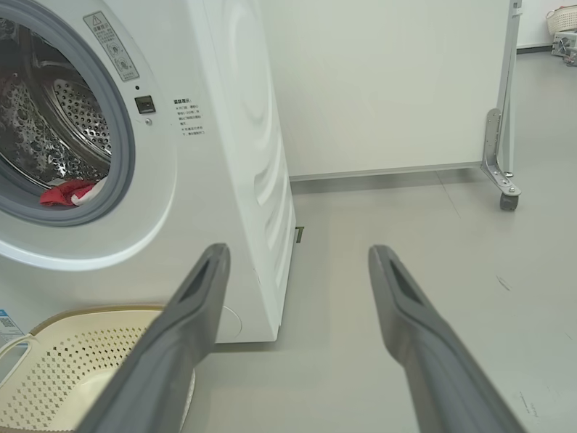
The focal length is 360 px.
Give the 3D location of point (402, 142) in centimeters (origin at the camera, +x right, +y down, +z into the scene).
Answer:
(32.1, -20.9, 102.8)

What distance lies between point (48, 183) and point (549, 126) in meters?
1.609

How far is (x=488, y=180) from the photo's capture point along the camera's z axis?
3.472ft

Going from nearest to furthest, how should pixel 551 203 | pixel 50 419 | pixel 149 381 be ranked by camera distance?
pixel 149 381, pixel 50 419, pixel 551 203

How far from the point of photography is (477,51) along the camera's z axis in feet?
3.057

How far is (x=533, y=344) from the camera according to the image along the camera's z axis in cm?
54.3

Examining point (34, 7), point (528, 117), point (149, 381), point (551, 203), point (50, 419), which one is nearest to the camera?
point (149, 381)

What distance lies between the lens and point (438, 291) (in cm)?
68.2

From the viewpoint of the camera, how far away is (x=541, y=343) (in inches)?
21.31

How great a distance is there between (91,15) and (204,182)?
0.220m

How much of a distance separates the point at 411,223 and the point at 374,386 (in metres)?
0.499

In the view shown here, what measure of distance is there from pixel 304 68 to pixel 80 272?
74.1 centimetres

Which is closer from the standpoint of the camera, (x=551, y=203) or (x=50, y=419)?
(x=50, y=419)

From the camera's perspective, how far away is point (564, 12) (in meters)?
2.398

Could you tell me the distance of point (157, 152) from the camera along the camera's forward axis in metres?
0.484

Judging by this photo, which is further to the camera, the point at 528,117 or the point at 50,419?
the point at 528,117

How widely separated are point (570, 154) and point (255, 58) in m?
1.044

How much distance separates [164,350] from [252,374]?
57.1 cm

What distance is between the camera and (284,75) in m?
0.994

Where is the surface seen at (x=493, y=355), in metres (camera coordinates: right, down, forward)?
(0.324, 0.218, 0.538)

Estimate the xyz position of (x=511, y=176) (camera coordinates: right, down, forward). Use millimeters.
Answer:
(646, -114, 1041)

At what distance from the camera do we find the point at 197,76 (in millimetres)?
425
